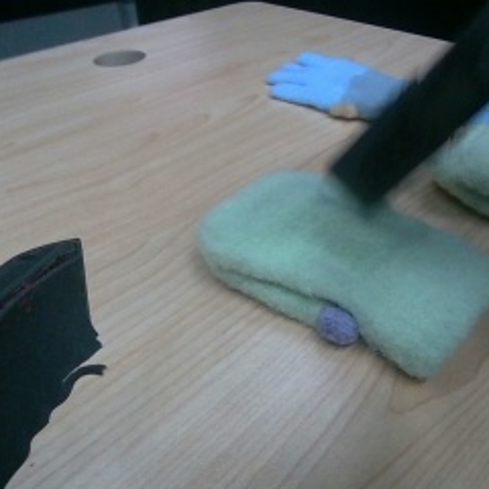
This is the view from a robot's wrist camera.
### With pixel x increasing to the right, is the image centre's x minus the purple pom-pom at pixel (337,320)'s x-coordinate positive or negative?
negative

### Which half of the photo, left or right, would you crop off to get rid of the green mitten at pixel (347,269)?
right

